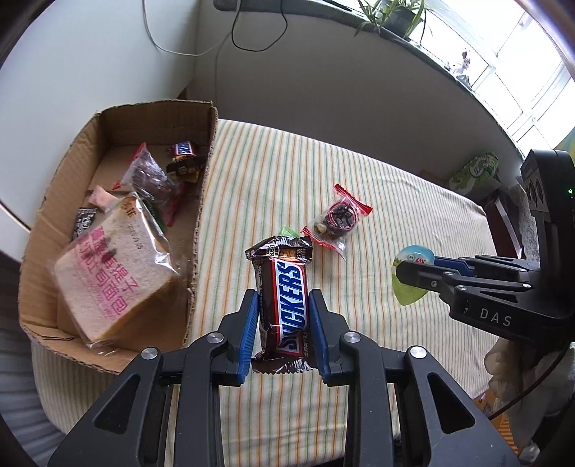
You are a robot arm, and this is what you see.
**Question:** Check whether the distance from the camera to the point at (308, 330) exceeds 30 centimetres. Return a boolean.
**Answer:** false

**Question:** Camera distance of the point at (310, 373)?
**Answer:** 17.1 centimetres

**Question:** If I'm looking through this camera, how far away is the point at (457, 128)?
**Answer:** 53.5 centimetres

